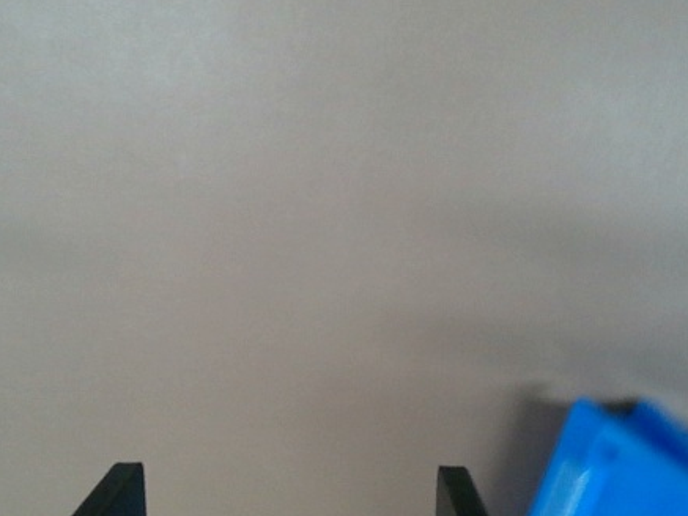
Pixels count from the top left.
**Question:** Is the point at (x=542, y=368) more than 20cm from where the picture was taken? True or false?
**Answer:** true

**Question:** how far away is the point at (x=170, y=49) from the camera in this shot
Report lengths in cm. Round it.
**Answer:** It's roughly 48cm from the lens.

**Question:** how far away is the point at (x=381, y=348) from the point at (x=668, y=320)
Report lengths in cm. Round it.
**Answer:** roughly 24cm

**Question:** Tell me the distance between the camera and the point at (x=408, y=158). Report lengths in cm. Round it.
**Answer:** I'd say 49cm.

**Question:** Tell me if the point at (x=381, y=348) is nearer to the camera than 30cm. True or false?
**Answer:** false

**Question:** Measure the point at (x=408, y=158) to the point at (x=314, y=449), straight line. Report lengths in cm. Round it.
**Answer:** 27cm

